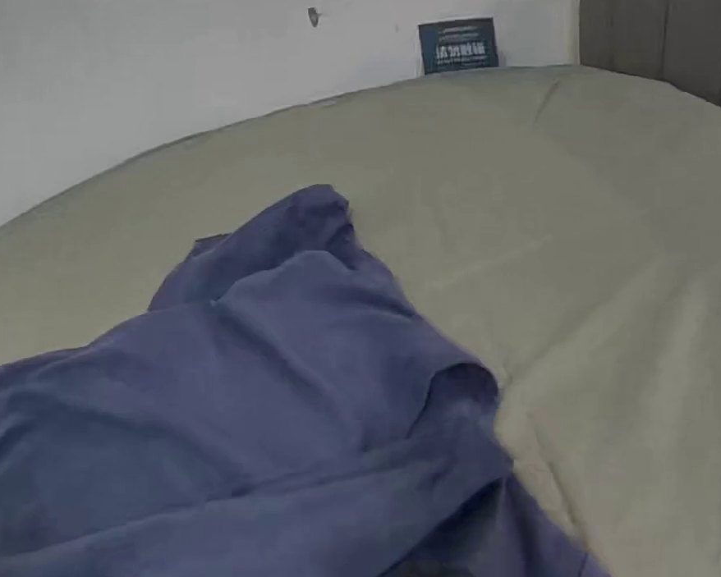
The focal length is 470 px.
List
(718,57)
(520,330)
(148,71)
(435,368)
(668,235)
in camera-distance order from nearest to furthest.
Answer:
(435,368)
(520,330)
(668,235)
(718,57)
(148,71)

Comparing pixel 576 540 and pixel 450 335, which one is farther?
pixel 450 335

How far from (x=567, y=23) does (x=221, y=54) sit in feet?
2.56

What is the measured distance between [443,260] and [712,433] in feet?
0.78

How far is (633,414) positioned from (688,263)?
6.57 inches

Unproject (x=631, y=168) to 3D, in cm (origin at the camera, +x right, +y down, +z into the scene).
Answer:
(28.2, -14.0, 43.6)

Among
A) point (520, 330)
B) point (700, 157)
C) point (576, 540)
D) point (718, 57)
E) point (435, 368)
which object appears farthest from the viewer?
point (718, 57)

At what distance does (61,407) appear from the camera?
0.975ft

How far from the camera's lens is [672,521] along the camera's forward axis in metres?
0.17

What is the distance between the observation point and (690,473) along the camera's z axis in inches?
7.36

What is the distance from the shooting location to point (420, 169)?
52.3cm

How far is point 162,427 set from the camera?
10.62 inches

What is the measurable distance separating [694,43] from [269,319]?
750 mm

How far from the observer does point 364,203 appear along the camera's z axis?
1.562 ft

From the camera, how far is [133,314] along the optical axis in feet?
1.34

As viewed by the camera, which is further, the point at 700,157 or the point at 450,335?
the point at 700,157

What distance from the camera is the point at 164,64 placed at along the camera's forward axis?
0.92 metres

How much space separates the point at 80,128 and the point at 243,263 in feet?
2.88

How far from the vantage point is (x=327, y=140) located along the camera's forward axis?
68.3cm

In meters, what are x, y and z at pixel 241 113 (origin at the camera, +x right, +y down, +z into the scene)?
(-0.272, -0.394, 1.001)

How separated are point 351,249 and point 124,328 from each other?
0.19 metres

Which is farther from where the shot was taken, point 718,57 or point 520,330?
point 718,57

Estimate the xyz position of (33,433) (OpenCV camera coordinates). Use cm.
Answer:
(-25.2, 9.5, 29.0)
